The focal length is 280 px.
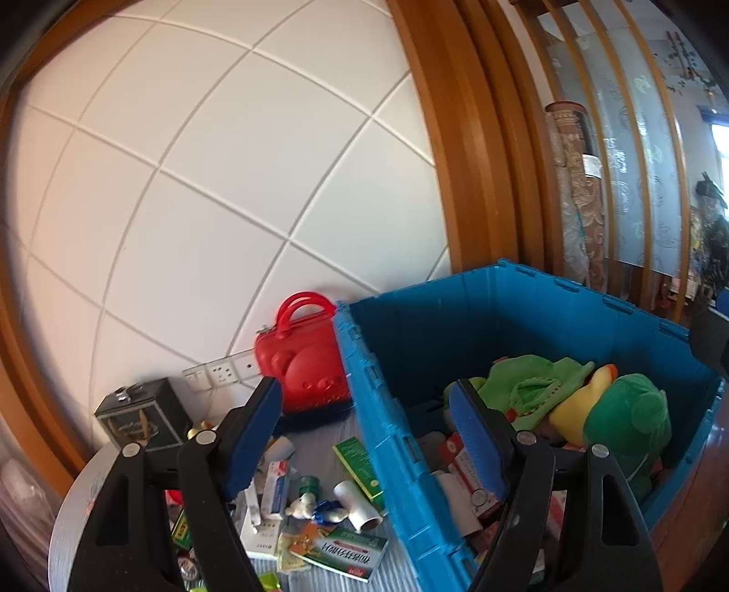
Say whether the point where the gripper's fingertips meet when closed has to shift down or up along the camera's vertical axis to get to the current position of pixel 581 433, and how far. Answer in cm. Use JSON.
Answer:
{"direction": "down", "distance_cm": 11.5}

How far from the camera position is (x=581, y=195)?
0.797 m

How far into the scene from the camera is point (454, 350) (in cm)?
62.3

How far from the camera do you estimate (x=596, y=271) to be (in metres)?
0.865

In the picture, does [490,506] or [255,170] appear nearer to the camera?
[490,506]

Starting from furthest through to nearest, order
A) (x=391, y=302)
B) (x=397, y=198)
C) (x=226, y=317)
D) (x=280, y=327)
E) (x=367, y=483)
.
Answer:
(x=397, y=198)
(x=226, y=317)
(x=280, y=327)
(x=391, y=302)
(x=367, y=483)

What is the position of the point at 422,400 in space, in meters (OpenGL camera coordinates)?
(0.140, -0.223, -0.635)

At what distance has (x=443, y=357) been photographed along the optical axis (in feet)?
2.038

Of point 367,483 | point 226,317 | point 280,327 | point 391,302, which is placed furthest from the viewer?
point 226,317

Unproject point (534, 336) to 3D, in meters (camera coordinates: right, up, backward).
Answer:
(0.355, -0.060, -0.502)

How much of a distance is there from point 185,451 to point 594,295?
51.3 centimetres

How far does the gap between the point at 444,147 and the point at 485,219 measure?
0.240 meters

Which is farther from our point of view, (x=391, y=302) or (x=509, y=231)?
(x=509, y=231)

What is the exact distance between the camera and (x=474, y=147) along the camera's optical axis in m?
0.651

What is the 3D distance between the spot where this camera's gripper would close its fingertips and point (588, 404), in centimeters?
30.5

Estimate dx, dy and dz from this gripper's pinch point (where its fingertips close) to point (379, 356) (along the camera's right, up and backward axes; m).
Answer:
(0.035, -0.070, -0.464)

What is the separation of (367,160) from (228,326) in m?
0.588

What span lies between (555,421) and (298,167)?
0.750m

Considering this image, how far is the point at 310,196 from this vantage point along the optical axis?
0.672m

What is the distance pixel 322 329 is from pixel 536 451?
59.3 centimetres

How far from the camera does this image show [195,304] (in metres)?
0.644

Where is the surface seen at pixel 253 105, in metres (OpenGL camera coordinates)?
(-0.287, 0.527, -0.549)

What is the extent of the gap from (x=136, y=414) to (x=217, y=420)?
0.261 meters

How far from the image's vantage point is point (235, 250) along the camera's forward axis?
0.647 meters

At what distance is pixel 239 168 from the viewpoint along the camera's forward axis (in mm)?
592

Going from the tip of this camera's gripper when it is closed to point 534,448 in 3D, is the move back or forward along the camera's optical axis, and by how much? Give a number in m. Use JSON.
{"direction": "back", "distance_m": 0.067}

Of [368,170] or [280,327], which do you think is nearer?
[280,327]
